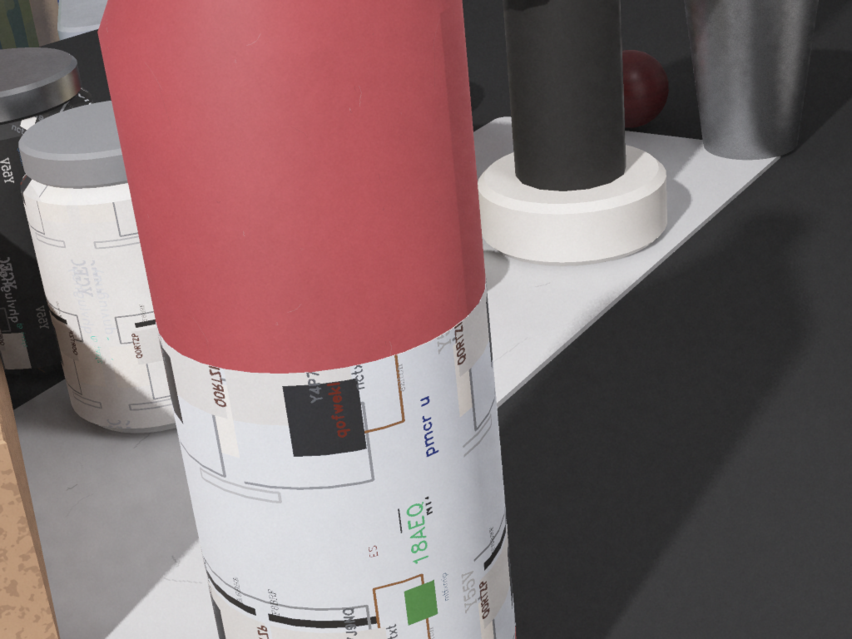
distance camera the surface at (671, 163)
roughly 34.0 inches
Tell me the distance from the viewpoint to the surface at (388, 568).
roughly 14.5 inches
distance from camera to the surface at (289, 418)?
roughly 13.7 inches
Which object has the greater depth, the surface at (774, 539) or the surface at (574, 147)?
the surface at (574, 147)
How far away from the viewer does the surface at (37, 590) sit?
roughly 18.4 inches
What's the depth to the surface at (680, 21)?
roughly 45.3 inches
Q: distance between the surface at (671, 163) and the surface at (37, 590)?
roughly 20.3 inches
